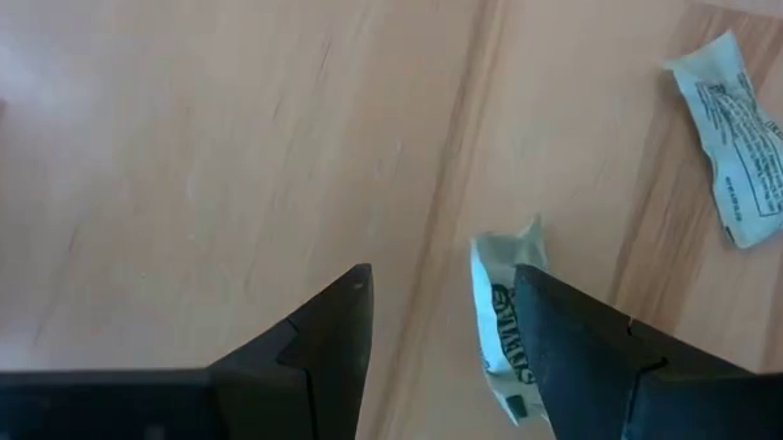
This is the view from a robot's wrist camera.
For pointing at the pale green packet at (x=765, y=185), the required shift in the wrist image is up.
The side-to-side move that centers the gripper on the pale green packet at (x=765, y=185) is 8.8 cm to the right.
Looking down the gripper's axis, the fingertips are behind the pale green packet at (x=765, y=185) by 1.3 cm.
